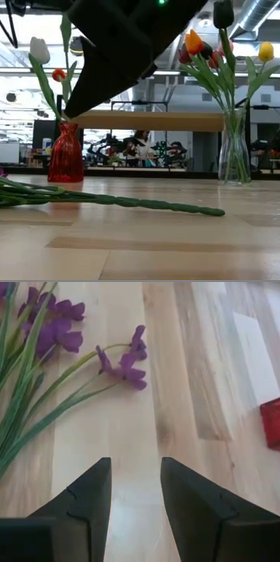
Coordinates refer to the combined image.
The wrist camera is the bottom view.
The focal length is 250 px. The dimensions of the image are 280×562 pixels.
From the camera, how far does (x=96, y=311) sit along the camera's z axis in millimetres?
249

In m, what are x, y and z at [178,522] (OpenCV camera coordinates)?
(0.013, 0.034, 0.087)

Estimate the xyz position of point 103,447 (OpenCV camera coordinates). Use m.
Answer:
(-0.030, 0.021, 0.198)

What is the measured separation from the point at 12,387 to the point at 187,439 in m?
0.156

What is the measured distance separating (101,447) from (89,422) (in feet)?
0.076

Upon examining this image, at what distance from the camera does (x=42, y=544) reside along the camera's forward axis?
0.113 feet

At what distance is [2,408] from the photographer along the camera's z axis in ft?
0.577

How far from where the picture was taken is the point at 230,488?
0.777 feet

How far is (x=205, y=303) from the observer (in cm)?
33.0

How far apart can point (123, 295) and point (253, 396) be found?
0.183 m

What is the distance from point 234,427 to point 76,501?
233 millimetres

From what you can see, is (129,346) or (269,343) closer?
(129,346)

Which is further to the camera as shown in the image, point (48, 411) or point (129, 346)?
point (129, 346)

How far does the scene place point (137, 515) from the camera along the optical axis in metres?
0.190

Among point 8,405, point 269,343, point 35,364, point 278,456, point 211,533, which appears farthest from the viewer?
point 269,343

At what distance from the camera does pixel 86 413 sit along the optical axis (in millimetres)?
203

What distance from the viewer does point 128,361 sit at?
240 millimetres

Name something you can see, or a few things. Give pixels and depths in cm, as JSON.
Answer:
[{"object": "purple sprigs", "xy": [3, 368], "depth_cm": 18.2}]
